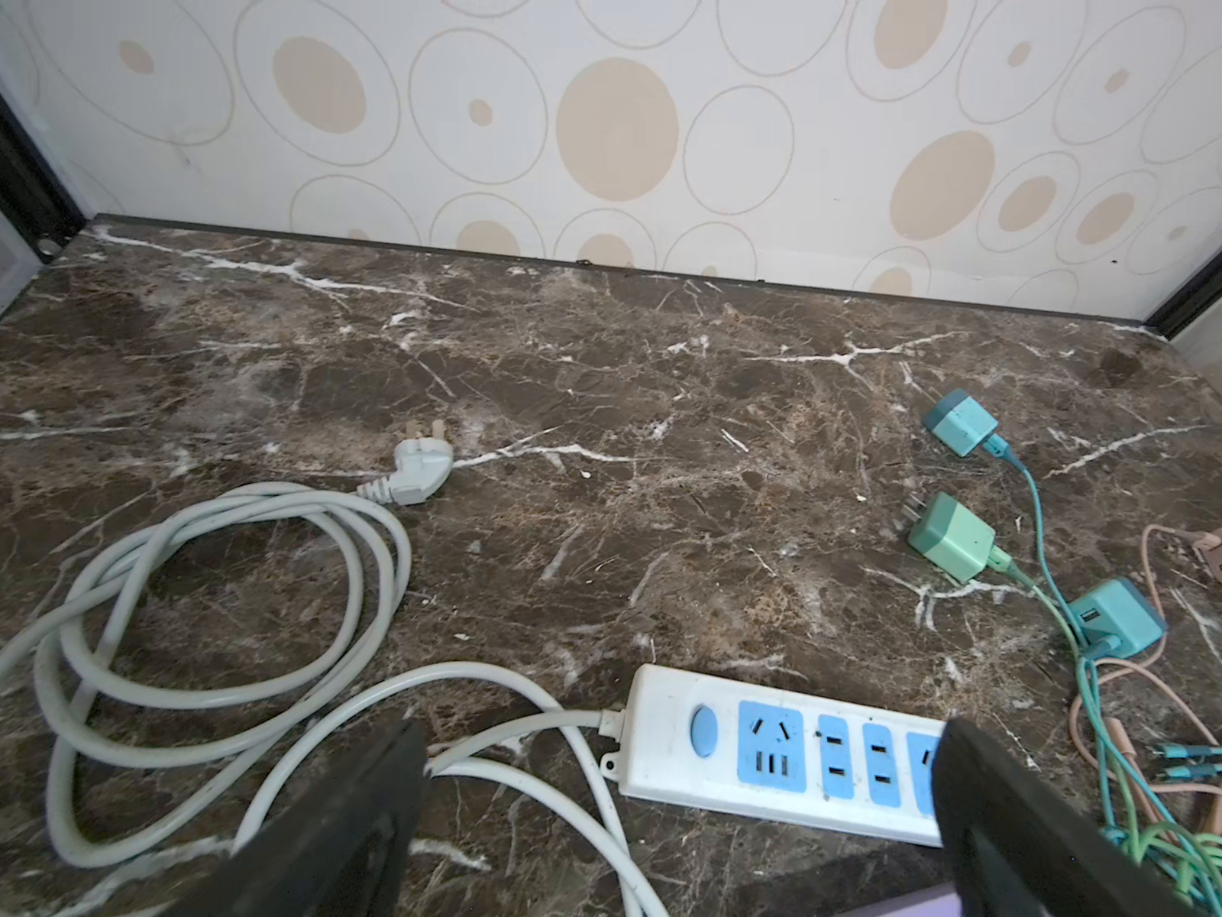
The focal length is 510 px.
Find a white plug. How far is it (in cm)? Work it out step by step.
Pixel: (425, 453)
Endpoints: (393, 453), (438, 487)
Apparent span = sqrt((438 - 393)^2 + (487 - 453)^2) = 56 px
Actual span: about 3.1 cm
Distance = focal length * actual span / apparent span = 510 * 3.1 / 56 = 28.2 cm
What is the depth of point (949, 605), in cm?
35.1
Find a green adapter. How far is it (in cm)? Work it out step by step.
Pixel: (949, 536)
Endpoints: (942, 570), (981, 520)
Apparent span = sqrt((981 - 942)^2 + (570 - 520)^2) = 63 px
Actual span: about 4.4 cm
Distance = focal length * actual span / apparent span = 510 * 4.4 / 63 = 35.6 cm
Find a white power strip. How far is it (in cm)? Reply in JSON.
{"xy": [725, 746], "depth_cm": 24.3}
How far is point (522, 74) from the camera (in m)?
0.398
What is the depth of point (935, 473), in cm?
42.3
